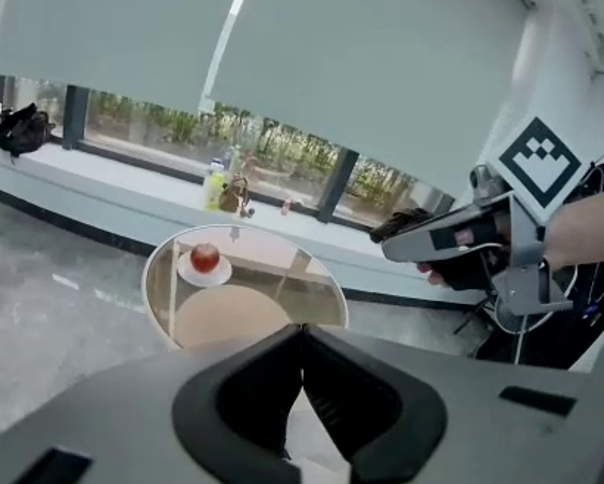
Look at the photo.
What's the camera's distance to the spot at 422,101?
The distance between the lens and the spot at 422,101 is 112.6cm.
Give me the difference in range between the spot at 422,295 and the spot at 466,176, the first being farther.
The depth offset of the spot at 422,295 relative to the spot at 466,176 is 29.1cm.
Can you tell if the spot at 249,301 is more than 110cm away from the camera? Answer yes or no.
no
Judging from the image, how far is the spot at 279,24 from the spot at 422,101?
The estimated distance from the spot at 422,101 to the spot at 279,24 is 95.5cm.
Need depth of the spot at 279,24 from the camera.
The depth of the spot at 279,24 is 82.8cm.
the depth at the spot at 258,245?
The distance from the camera to the spot at 258,245 is 89.9cm.
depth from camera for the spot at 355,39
In camera coordinates, the spot at 355,39 has a depth of 90.4cm.
